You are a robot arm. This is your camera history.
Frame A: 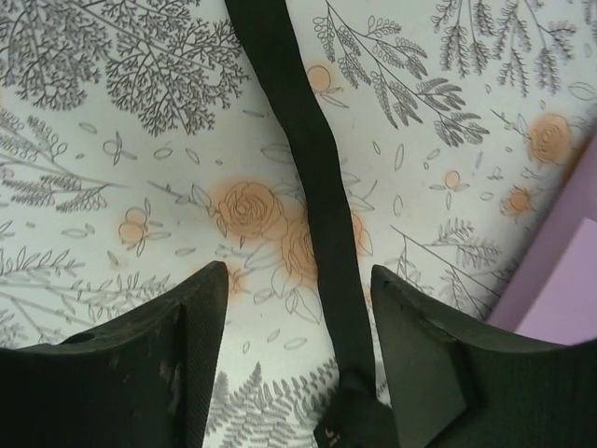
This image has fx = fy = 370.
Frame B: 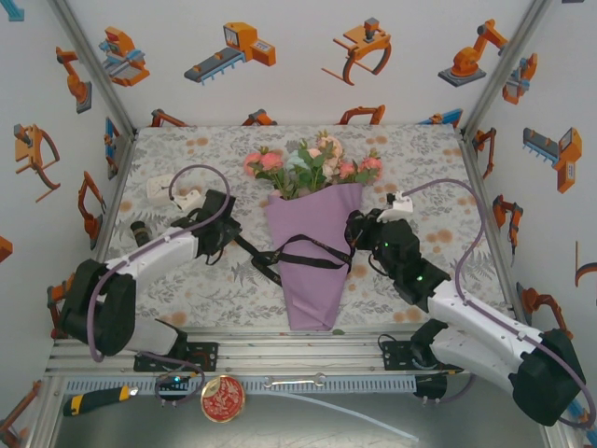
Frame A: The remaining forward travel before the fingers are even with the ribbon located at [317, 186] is 1.7 inches.
